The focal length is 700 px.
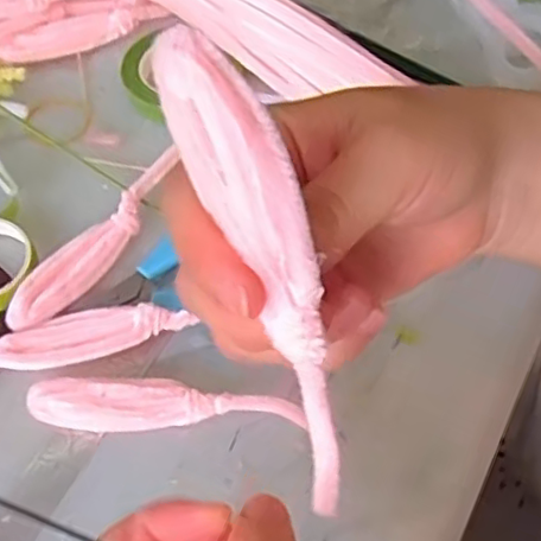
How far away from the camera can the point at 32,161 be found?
413 mm

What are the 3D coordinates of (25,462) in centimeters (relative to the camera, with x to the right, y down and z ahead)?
(-10.8, 8.7, 31.8)

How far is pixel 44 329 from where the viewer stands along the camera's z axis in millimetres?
346

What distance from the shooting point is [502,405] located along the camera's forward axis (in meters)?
0.321

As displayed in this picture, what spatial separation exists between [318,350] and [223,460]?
153mm

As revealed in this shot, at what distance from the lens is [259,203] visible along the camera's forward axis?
17.2 cm

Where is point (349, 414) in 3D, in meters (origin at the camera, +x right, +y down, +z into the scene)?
(0.037, 0.068, 0.320)

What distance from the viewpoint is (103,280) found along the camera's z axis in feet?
1.187

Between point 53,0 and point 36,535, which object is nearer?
point 36,535

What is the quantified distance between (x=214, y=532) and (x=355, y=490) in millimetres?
111

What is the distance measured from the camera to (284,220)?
0.568ft

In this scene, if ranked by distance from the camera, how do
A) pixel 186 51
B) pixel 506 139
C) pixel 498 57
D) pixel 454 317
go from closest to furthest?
1. pixel 186 51
2. pixel 506 139
3. pixel 454 317
4. pixel 498 57

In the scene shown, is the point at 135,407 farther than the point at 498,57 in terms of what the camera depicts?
No

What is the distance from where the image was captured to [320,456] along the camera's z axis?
0.633ft

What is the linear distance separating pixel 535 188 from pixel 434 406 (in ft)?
0.413

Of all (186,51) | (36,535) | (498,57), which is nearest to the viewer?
(186,51)

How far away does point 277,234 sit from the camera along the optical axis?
17.4cm

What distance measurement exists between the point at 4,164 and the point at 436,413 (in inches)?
10.56

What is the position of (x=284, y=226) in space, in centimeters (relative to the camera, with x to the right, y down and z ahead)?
(0.4, -1.0, 17.4)

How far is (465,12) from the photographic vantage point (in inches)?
17.42

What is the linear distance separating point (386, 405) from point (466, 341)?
0.175ft

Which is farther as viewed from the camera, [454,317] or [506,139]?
[454,317]

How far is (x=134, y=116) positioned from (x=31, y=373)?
16.8 cm
